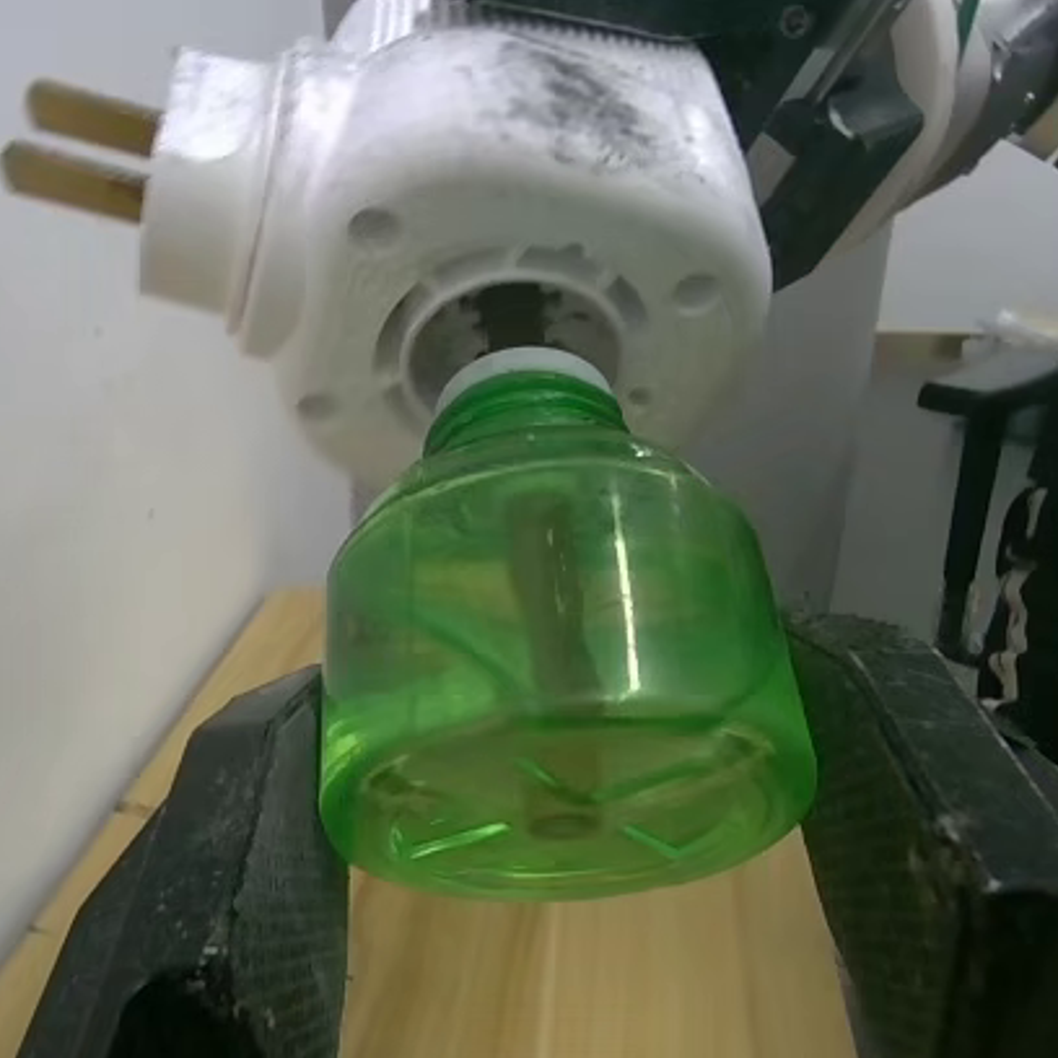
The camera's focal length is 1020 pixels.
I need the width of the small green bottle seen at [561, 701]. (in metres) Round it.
approximately 0.04 metres

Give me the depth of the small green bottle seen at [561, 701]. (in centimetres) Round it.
approximately 8 centimetres

